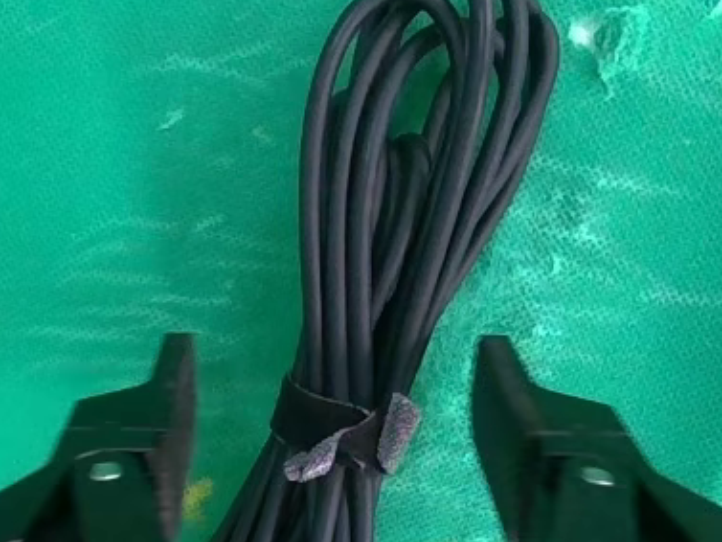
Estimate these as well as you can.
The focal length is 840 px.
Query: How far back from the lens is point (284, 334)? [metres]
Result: I'd estimate 0.177 metres.
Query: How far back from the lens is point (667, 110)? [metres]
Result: I'd estimate 0.175 metres.
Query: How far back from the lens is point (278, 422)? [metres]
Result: I'd estimate 0.158 metres.
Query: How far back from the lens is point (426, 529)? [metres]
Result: I'd estimate 0.181 metres.
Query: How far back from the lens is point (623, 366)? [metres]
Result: I'd estimate 0.179 metres.
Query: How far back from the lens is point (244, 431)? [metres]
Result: I'd estimate 0.178 metres.
